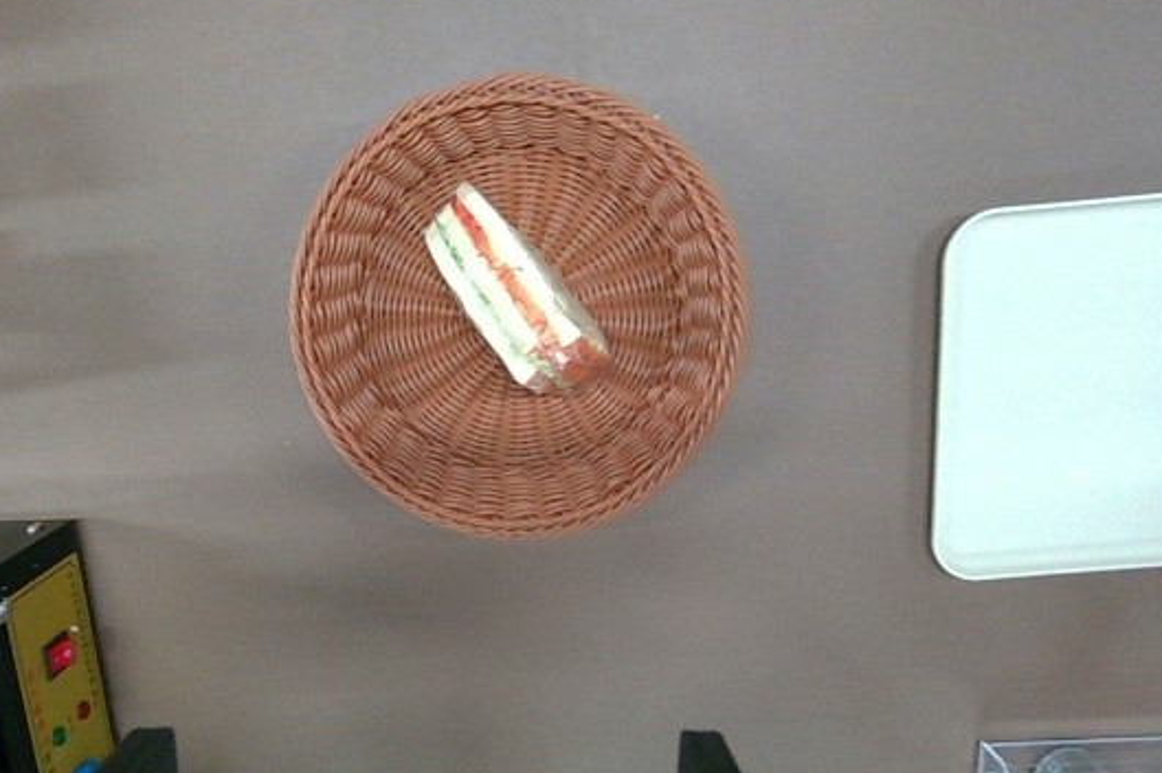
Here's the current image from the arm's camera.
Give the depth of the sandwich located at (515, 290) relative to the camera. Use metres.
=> 0.495 m
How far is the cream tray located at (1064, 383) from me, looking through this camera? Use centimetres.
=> 59.7 cm
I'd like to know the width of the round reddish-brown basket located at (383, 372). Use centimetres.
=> 29.3 cm
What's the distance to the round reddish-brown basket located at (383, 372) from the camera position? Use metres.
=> 0.603 m
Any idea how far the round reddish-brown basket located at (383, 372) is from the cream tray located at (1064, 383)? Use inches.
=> 18.9 in
